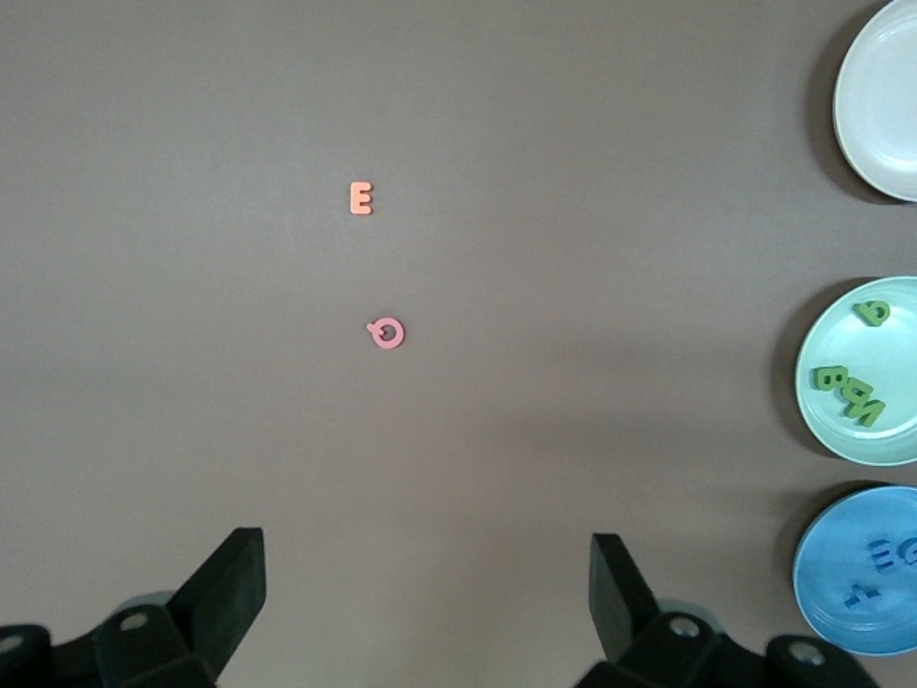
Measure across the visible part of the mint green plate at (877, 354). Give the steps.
Real span ≈ 18.1 cm
Edges: (856, 288), (856, 460)
Apparent span = 460 − 288 = 172 px
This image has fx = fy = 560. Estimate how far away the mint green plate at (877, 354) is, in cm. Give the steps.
Distance = focal length × real span / apparent span = 560 × 18.1 / 172 = 58.9 cm
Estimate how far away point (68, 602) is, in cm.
63.8
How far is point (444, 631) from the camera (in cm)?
63.8
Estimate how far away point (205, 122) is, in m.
0.557
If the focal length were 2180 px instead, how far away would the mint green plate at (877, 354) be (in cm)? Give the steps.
Distance = focal length × real span / apparent span = 2180 × 18.1 / 172 = 229.4 cm
